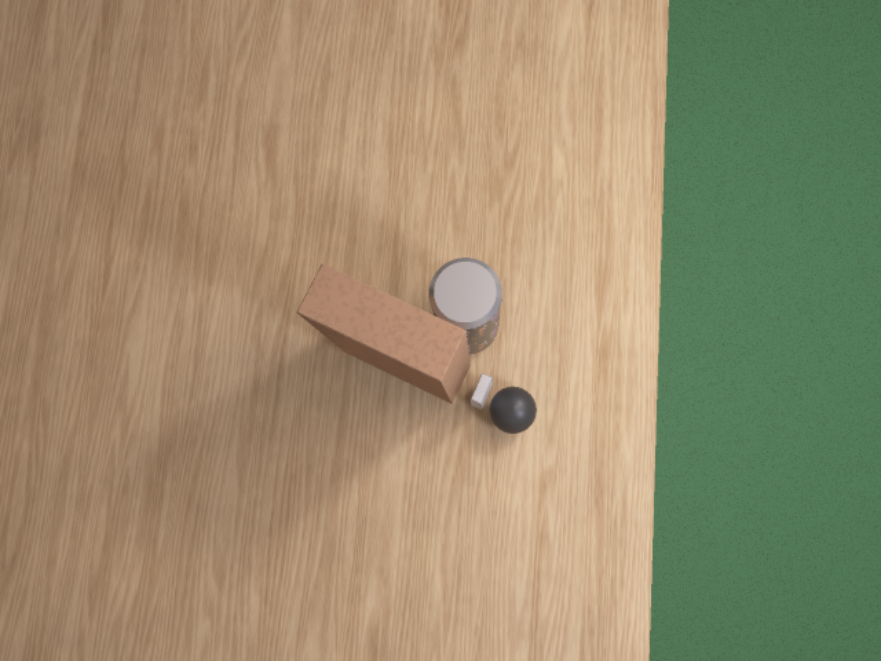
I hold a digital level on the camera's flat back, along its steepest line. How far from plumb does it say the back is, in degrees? 79°
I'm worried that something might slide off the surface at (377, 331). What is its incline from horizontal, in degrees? 0°
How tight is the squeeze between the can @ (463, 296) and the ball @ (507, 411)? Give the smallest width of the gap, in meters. 0.04 metres
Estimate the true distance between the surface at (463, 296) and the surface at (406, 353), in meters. 0.08 metres
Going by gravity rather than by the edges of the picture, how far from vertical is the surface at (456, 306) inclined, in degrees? 90°
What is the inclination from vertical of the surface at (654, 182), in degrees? 88°
